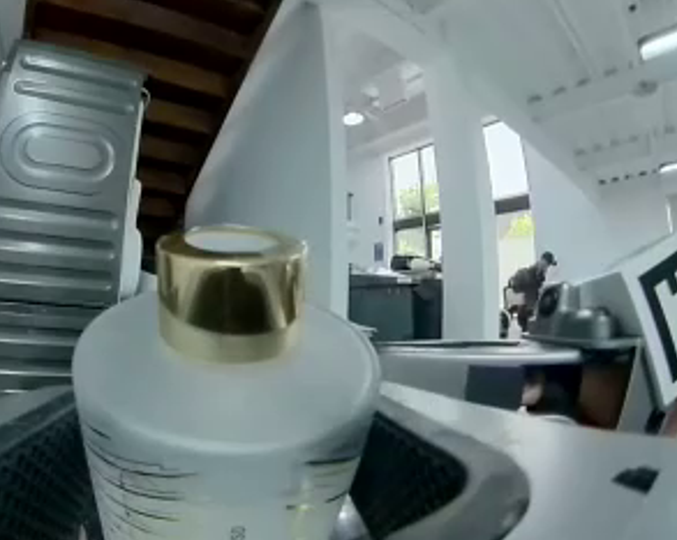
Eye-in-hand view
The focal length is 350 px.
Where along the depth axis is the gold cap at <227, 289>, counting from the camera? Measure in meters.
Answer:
0.065 m
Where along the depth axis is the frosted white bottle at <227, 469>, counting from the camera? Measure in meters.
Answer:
0.060 m
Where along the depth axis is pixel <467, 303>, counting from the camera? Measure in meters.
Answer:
1.918 m
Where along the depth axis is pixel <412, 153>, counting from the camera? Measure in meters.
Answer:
7.363 m
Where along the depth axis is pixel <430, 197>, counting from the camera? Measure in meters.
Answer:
7.169 m
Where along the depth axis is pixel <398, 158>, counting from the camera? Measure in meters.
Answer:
7.604 m
